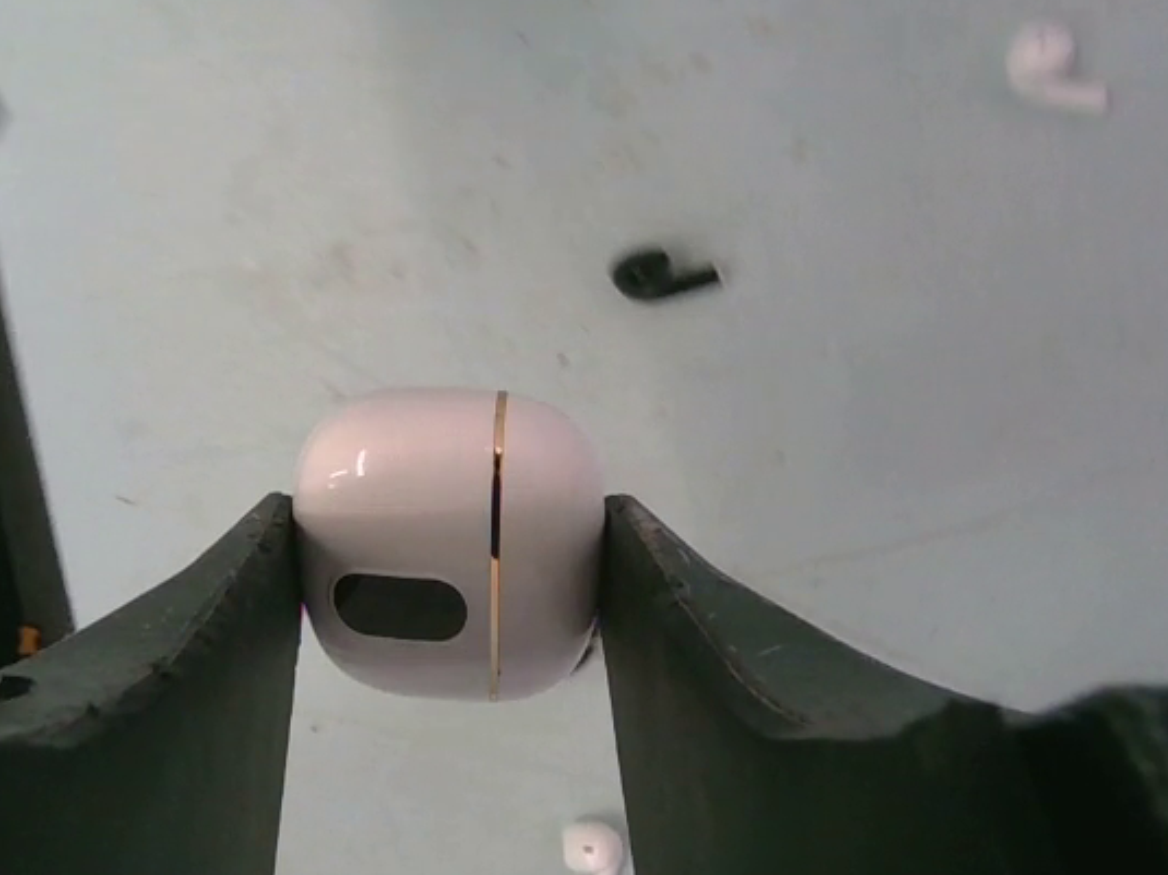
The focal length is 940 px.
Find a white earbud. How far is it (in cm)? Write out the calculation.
Position in the image: (1042, 53)
Endpoints: (1057, 25), (1057, 108)
Apparent size = 108 − 25 = 83 px
True size ≈ 2.3 cm
Depth = focal length × true size / apparent size = 940 × 2.3 / 83 = 26.0 cm
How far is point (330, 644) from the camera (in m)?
0.140
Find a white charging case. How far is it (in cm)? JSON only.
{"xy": [450, 476], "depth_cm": 12.3}
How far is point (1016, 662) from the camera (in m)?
0.278
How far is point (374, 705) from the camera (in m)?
0.295
